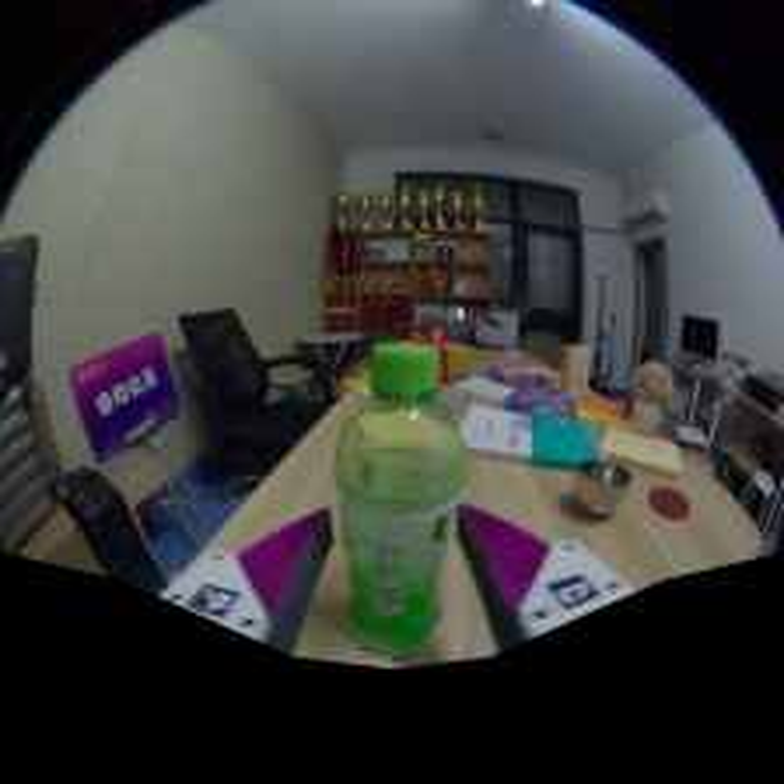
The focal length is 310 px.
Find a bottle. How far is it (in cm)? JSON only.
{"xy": [400, 519], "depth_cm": 11.6}
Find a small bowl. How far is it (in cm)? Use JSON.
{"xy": [600, 488], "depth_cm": 27.5}
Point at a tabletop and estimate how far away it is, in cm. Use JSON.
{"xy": [274, 484], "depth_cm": 37.5}
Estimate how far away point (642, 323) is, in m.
2.95
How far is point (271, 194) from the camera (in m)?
1.90
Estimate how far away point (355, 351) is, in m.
2.91
